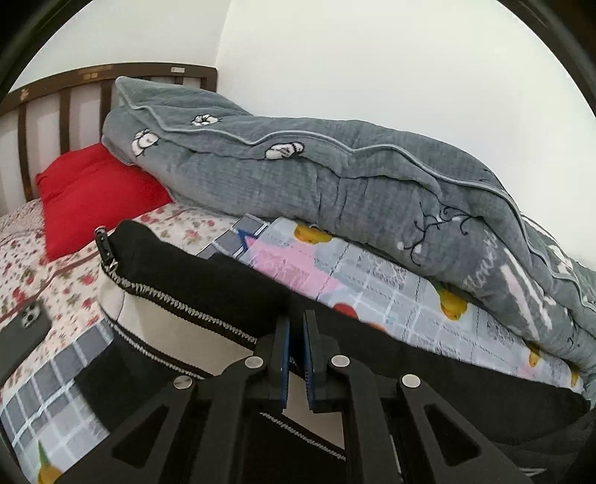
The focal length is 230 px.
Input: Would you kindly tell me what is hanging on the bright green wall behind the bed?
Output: The wall behind the bed is actually white, and nothing can be seen hanging on it.
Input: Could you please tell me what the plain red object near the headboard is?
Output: It is a red pillow or cushion.
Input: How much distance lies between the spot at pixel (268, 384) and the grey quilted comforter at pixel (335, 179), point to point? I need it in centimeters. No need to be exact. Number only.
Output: 34
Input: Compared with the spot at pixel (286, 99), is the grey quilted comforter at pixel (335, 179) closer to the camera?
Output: Yes.
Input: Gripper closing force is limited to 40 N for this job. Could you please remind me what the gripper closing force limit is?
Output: The gripper closing force limit is 40 N.
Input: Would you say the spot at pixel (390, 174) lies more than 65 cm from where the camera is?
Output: No.
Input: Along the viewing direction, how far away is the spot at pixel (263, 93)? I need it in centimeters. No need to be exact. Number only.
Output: 61
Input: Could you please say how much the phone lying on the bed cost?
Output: I'm afraid I can't tell the phone's price from a photo.
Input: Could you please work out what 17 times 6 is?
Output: It is 102.
